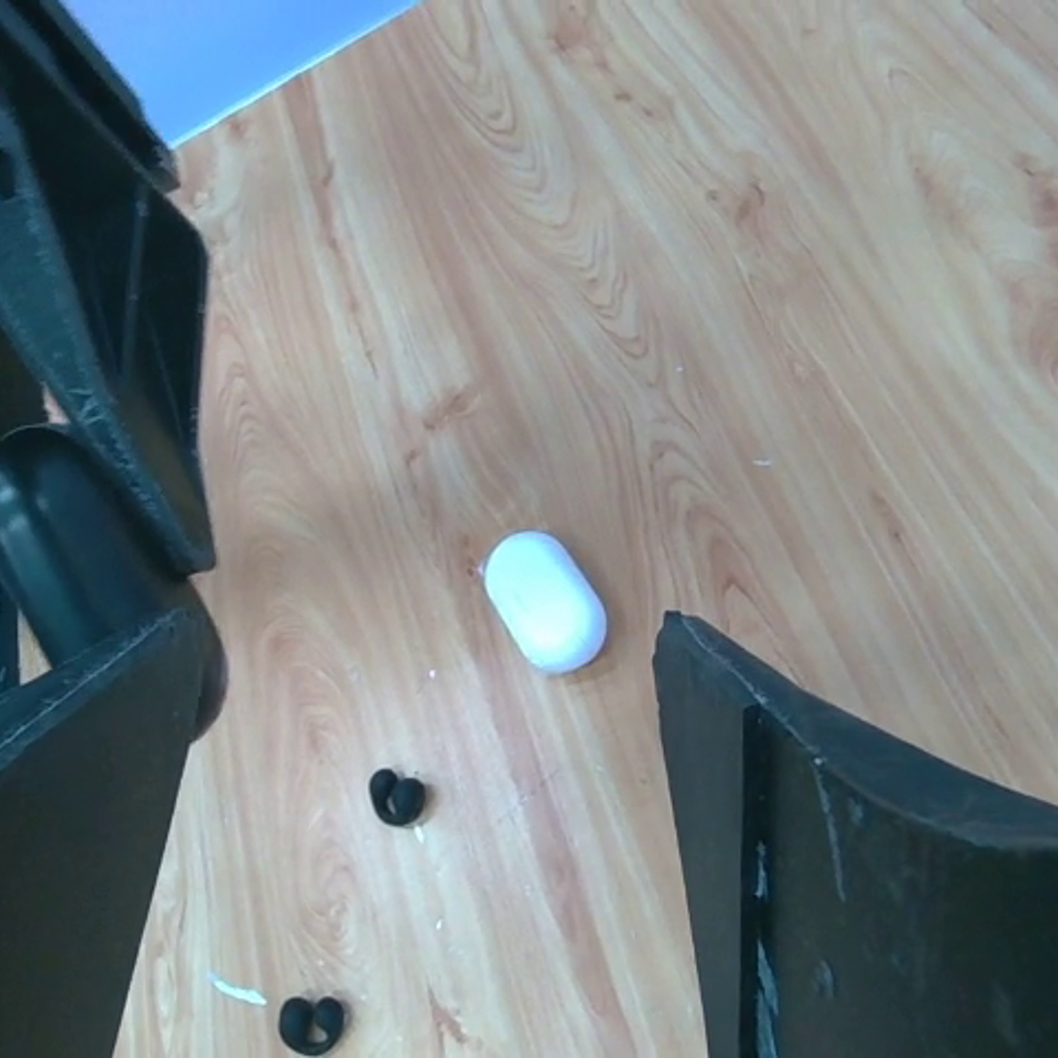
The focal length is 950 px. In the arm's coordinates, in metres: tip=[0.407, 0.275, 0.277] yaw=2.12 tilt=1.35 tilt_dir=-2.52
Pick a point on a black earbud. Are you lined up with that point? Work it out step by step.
Black earbud: at (395, 792)
Where the gripper would land if lowered vertically: (664, 850)
Error right in the picture ≈ -0.112 m
Error up in the picture ≈ 0.030 m
Picture right, in the arm's axes = (cos(yaw), sin(yaw)) = (cos(2.12), sin(2.12)) = (-0.522, 0.853)
Picture up, in the arm's axes = (-sin(yaw), cos(yaw)) = (-0.853, -0.522)
Move = error right · picture right + error up · picture up = -0.112 · (-0.522, 0.853) + 0.030 · (-0.853, -0.522) = (0.033, -0.111) m
New position = tip + move = (0.407, 0.275) + (0.033, -0.111) = (0.440, 0.164) m
Distance to move = √(0.033² + (-0.111)²) = 0.116 m
Lined up (within 0.02 m)? 0.116 ≥ 0.02, so no
